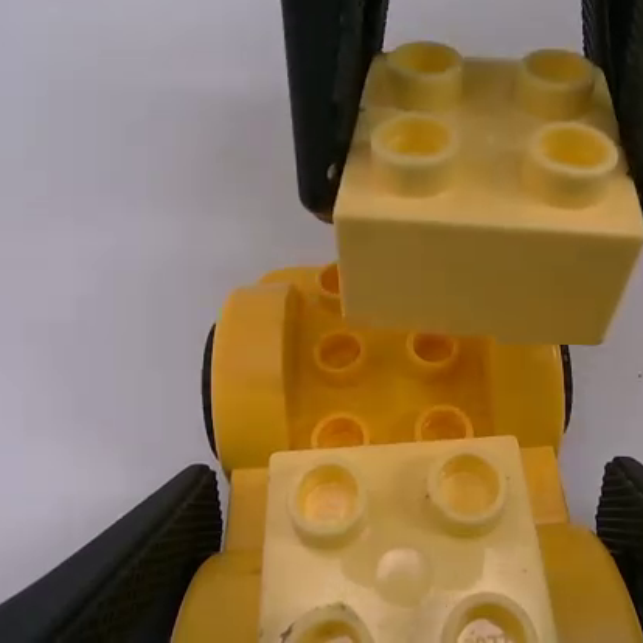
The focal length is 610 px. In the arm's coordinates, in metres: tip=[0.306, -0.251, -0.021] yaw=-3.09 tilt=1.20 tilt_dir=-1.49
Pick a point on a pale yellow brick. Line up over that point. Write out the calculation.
Pale yellow brick: pixel (401, 569)
Where the gripper would land: (412, 496)
Error right in the image ≈ 0.000 m
Error up in the image ≈ -0.017 m
Image right, in the arm's axes = (cos(yaw), sin(yaw)) = (cos(-3.09), sin(-3.09)) = (-0.999, -0.052)
Image up, in the arm's axes = (-sin(yaw), cos(yaw)) = (0.052, -0.999)
Move = error right × image right + error up × image up = 0.000 × (-0.999, -0.052) + (-0.017) × (0.052, -0.999) = (-0.001, 0.017) m
New position = tip + move = (0.306, -0.251) + (-0.001, 0.017) = (0.305, -0.234) m
Distance to move = √((-0.001)² + 0.017²) = 0.017 m
Lined up before the move (within 0.02 m)? 0.017 < 0.02, so yes
